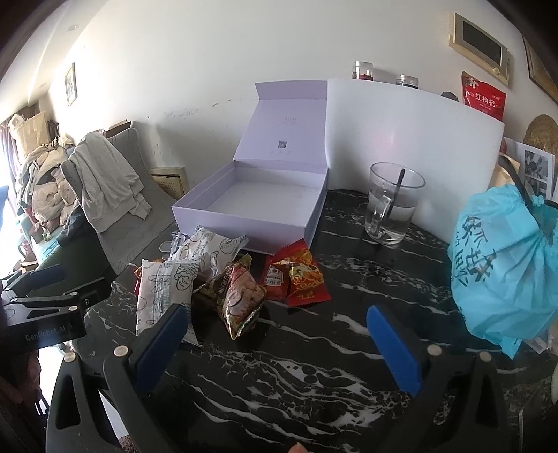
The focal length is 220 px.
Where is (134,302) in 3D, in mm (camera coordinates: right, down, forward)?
(-202, 87, 246)

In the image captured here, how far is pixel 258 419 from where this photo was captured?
0.475 ft

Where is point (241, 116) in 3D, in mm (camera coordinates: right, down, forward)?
(-131, -455, 678)

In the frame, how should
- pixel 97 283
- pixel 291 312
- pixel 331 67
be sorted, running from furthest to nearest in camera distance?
pixel 331 67 > pixel 291 312 > pixel 97 283

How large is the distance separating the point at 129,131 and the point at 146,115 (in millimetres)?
123

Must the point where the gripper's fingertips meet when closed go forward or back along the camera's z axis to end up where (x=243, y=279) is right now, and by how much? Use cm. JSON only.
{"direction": "forward", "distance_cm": 8.4}

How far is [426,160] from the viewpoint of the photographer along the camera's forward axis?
282mm

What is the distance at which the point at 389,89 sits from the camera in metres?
0.269

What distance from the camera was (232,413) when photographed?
0.149 metres

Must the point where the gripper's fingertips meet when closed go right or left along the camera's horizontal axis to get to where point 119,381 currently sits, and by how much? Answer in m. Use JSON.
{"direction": "left", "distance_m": 0.053}

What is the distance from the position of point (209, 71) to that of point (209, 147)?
33.2 cm

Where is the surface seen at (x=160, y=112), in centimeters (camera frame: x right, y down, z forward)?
(-55.0, -60.8, 76.6)

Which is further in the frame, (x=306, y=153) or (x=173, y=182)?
(x=173, y=182)

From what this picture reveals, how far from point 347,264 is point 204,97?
80.4 centimetres

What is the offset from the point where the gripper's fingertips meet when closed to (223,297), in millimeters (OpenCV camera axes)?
(-58, 23, 88)

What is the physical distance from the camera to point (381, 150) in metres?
0.350

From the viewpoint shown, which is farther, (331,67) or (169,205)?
(169,205)

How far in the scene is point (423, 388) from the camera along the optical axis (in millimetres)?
43

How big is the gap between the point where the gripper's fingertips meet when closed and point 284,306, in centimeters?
12.2

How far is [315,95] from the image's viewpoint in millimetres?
462

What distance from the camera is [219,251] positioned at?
25.8 centimetres

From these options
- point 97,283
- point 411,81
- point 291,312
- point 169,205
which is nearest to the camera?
point 97,283

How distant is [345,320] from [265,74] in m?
0.727

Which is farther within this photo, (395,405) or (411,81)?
(411,81)

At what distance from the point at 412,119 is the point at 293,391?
42.2 centimetres

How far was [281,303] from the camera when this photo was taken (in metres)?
0.248

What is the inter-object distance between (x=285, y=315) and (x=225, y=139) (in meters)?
0.747
